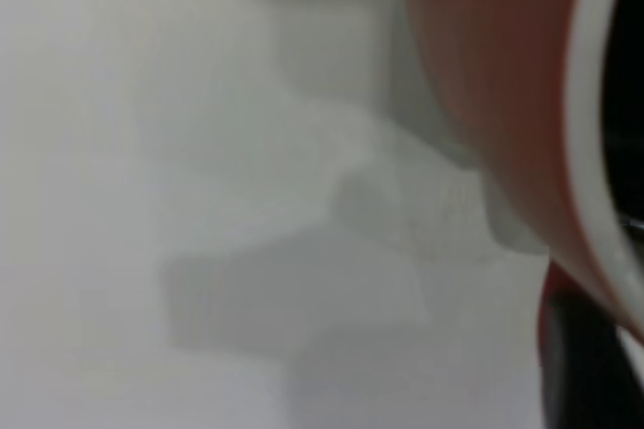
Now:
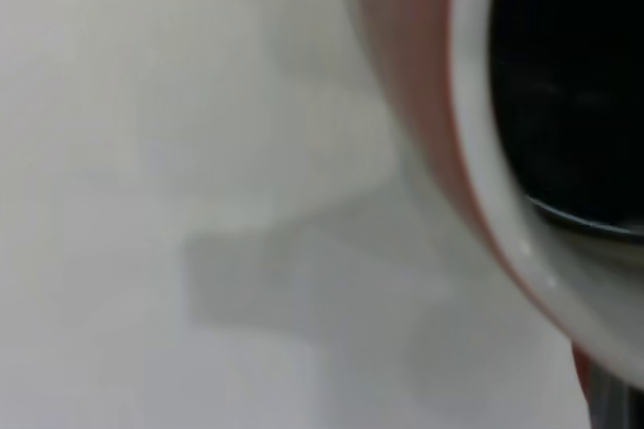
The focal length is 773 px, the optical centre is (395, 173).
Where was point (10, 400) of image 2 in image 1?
out of view
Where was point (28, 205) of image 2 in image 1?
out of view
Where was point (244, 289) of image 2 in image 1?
out of view
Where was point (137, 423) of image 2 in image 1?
out of view
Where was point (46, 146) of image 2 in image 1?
out of view
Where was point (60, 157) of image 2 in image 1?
out of view
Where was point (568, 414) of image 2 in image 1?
out of view
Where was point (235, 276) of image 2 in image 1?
out of view
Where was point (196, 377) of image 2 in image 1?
out of view
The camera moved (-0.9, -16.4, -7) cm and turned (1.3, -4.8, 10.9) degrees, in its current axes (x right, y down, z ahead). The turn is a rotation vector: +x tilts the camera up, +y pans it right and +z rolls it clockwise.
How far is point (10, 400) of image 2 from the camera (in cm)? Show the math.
In image 1: out of view, so can't triangulate
Depth by eye ≈ 21.2 cm
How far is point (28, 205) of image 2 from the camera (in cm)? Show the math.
In image 1: out of view, so can't triangulate
Depth by eye ≈ 19.0 cm
